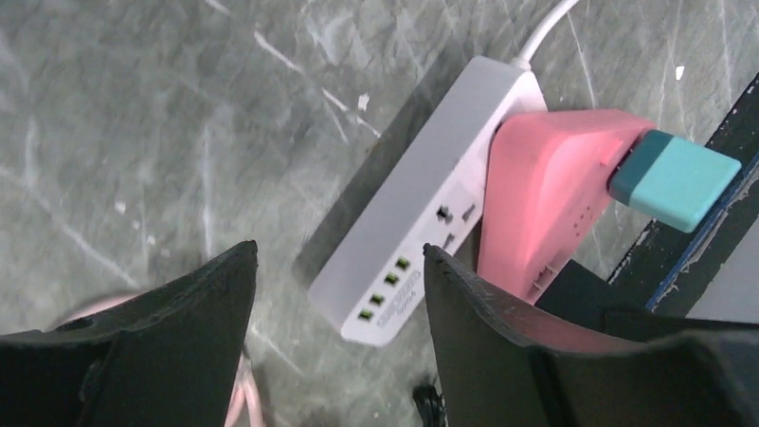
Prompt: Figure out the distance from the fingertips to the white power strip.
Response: About 6.0 cm.

